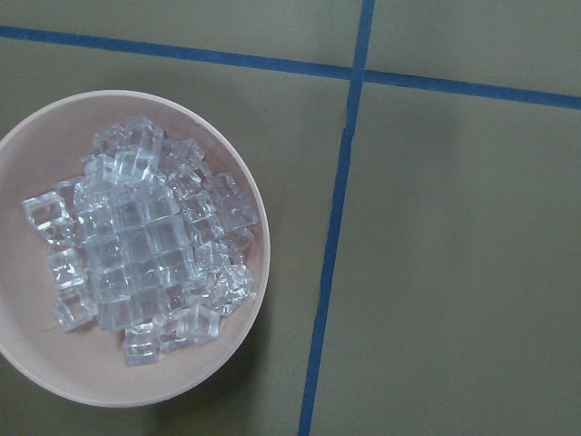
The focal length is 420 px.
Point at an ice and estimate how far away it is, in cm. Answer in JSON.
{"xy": [65, 263], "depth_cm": 31.4}
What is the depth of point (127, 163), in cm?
30.0
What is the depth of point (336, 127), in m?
0.352
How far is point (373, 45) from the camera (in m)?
0.349
